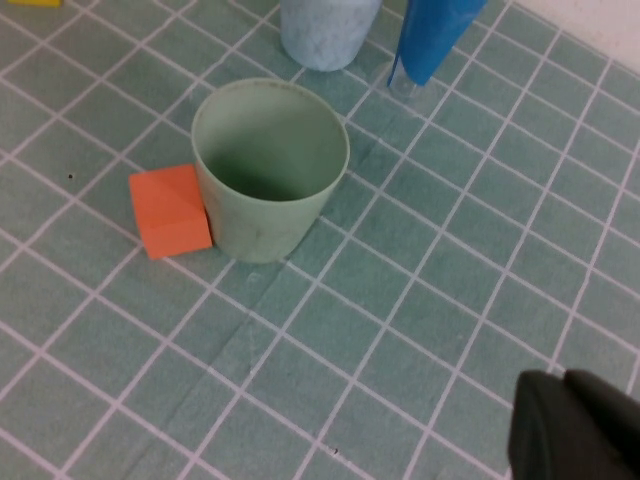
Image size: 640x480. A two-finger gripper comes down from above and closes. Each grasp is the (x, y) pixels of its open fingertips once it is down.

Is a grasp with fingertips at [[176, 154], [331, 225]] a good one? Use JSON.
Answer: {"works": true}

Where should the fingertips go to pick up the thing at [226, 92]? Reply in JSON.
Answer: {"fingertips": [[184, 139], [340, 204]]}

